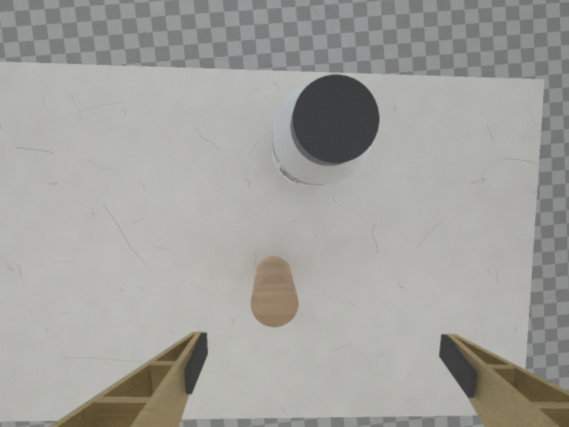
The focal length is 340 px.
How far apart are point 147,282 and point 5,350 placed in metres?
0.096

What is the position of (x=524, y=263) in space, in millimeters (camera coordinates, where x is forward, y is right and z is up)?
(218, 156, -33)

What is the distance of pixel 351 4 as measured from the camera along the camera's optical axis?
203mm

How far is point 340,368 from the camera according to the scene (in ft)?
0.712

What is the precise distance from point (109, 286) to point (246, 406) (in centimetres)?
11.6

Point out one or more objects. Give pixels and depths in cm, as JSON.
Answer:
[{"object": "cylinder", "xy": [274, 293], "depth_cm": 15.4}]

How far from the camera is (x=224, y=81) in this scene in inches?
7.96

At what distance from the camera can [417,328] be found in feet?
0.714

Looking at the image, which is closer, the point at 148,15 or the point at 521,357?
the point at 148,15

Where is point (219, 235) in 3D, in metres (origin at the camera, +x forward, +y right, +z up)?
(0.208, -0.040, -0.013)

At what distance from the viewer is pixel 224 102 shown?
0.666 feet

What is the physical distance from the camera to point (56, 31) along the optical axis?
7.76 inches

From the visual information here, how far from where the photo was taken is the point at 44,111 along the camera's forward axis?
199mm

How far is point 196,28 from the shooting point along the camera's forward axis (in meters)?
0.200

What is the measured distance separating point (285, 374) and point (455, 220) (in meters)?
0.146

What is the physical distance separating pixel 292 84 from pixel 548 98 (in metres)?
0.162

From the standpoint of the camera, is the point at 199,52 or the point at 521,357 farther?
the point at 521,357
